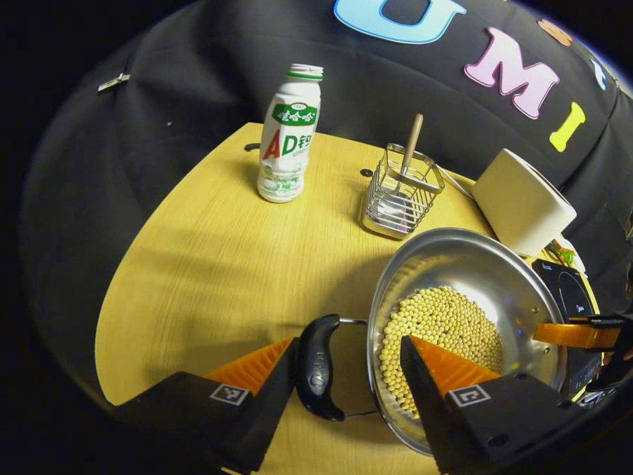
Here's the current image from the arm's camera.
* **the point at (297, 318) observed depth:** 19 centimetres.
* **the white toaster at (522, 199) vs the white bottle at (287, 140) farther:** The white toaster.
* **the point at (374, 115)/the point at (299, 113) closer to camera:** The point at (299, 113).
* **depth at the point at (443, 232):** 20 centimetres.
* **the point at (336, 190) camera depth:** 34 centimetres.
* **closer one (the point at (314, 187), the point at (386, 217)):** The point at (386, 217).
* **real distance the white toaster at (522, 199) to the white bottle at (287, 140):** 43 centimetres.
